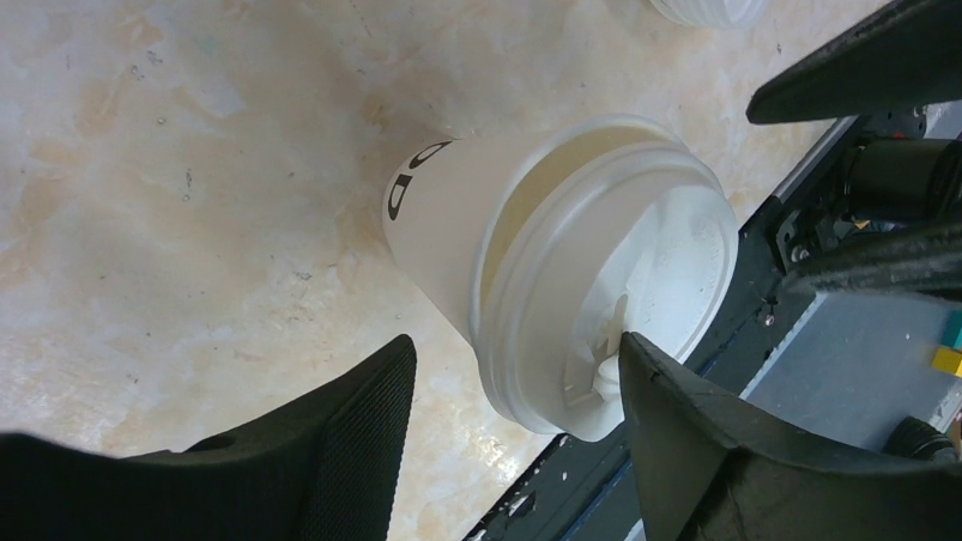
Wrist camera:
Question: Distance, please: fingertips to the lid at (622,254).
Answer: Roughly 43 mm.

